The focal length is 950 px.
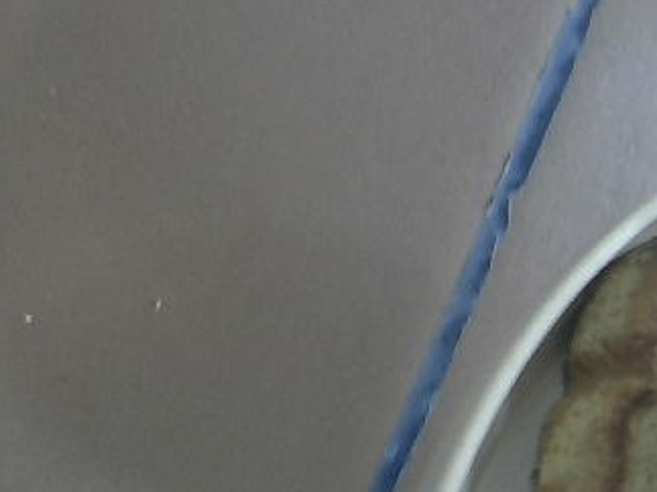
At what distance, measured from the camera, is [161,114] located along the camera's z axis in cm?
23.1

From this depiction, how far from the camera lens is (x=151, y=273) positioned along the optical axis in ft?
0.780

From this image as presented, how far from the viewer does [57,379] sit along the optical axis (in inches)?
9.12

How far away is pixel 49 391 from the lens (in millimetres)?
232

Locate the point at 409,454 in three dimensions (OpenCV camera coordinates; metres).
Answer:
(0.025, 0.063, 0.288)

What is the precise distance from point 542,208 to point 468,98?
0.148ft

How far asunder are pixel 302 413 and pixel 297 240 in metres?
0.050

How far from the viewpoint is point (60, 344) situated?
0.755 ft

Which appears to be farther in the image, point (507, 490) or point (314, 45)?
point (314, 45)

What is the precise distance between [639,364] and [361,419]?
0.398 feet

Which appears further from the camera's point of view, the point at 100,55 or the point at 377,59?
the point at 377,59

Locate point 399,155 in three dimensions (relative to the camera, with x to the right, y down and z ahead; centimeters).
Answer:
(2.0, -2.5, 26.5)

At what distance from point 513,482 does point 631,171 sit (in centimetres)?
16.3

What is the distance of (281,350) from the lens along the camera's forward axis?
260mm

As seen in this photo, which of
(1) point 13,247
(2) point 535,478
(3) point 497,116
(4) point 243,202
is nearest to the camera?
(2) point 535,478

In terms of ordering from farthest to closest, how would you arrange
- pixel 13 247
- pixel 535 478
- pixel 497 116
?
pixel 497 116 → pixel 13 247 → pixel 535 478

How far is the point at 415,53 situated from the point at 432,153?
29mm

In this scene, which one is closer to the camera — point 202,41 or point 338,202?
point 202,41

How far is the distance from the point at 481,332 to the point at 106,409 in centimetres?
11.6

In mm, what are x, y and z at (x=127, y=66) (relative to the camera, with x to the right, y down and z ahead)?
(-48, -43, 224)

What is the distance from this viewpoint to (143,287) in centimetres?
23.7

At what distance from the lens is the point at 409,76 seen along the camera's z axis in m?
0.262

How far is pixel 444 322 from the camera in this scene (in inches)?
11.20
